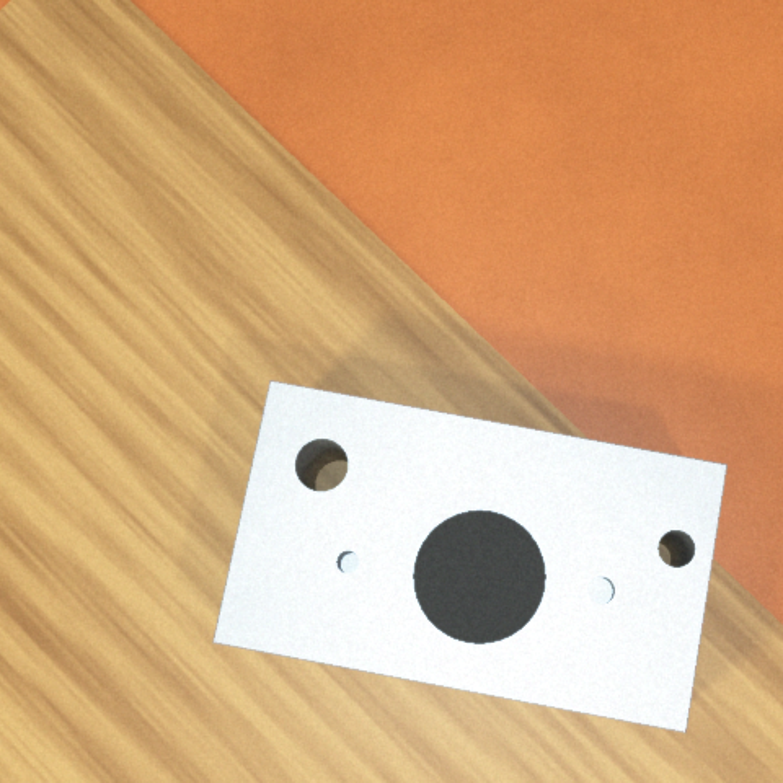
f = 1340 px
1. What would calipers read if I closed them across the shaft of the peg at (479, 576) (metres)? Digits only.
0.034
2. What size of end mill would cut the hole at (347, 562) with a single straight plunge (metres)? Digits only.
0.006
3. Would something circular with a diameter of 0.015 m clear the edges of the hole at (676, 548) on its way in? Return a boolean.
False
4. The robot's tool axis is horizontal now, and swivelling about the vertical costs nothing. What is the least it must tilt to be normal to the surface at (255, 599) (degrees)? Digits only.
90
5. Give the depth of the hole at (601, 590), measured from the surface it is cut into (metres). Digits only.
0.008
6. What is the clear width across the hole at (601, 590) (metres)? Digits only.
0.007
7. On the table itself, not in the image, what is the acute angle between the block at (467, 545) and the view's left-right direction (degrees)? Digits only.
11
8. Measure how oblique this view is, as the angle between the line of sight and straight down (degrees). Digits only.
11
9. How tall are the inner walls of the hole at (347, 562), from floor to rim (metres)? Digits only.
0.012
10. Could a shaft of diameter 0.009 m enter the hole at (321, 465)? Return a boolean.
True
